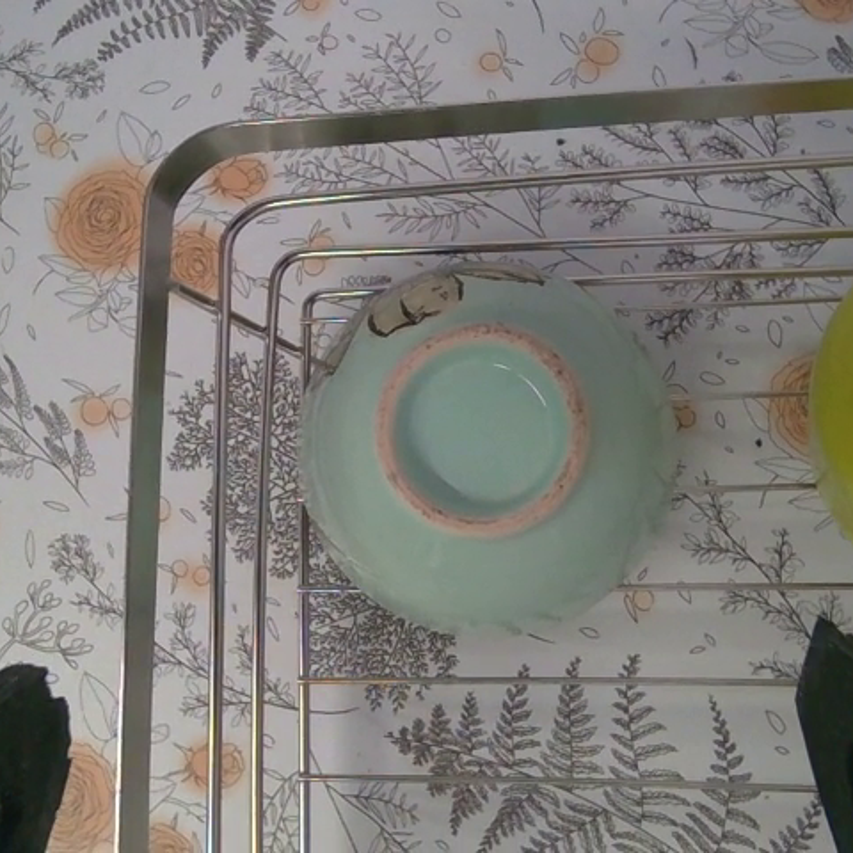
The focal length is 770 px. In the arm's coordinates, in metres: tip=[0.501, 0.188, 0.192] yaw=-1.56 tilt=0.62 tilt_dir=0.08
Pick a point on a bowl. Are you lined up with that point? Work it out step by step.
Bowl: pixel (486, 416)
Where the gripper would land if lowered straight down: (459, 628)
Gap right in the picture ≈ 0.009 m
Gap up in the picture ≈ 0.054 m
Picture right, in the arm's axes = (cos(yaw), sin(yaw)) = (cos(-1.56), sin(-1.56)) = (0.011, -1.000)
Picture up, in the arm's axes = (-sin(yaw), cos(yaw)) = (1.000, 0.011)
Move = gap right · picture right + gap up · picture up = 0.009 · (0.011, -1.000) + 0.054 · (1.000, 0.011) = (0.054, -0.008) m
Goal = tip + move = (0.501, 0.188) + (0.054, -0.008) = (0.555, 0.180) m
Length of the move = √(0.054² + (-0.008)²) = 0.055 m
Lined up (within 0.02 m)? 0.055 ≥ 0.02, so no
